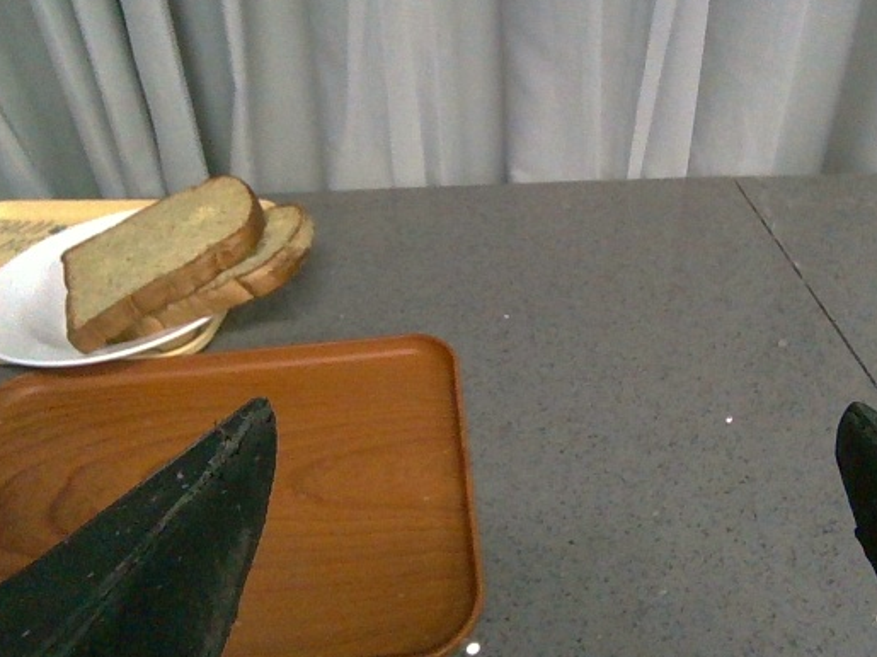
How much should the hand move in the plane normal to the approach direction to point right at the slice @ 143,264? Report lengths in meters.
0.254 m to the left, then 0.160 m down
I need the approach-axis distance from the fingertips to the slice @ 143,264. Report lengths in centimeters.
approx. 32.5 cm
